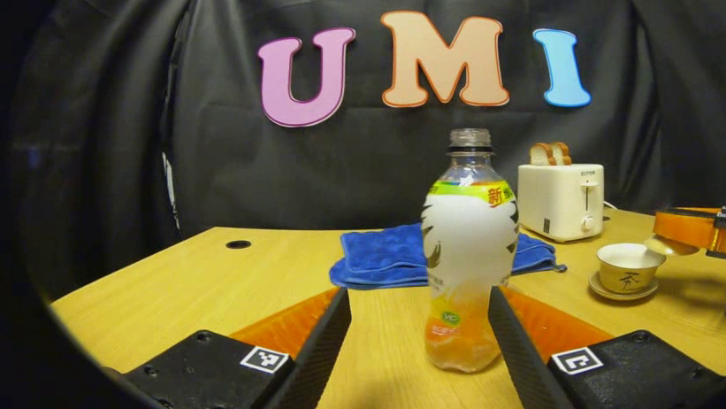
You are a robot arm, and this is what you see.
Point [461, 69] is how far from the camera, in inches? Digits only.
27.3
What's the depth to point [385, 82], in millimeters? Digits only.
721
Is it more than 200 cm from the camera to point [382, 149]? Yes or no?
No.
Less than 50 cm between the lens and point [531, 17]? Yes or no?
No.
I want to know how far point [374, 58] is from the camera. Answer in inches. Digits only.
28.0
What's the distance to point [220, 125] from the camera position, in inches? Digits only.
30.2
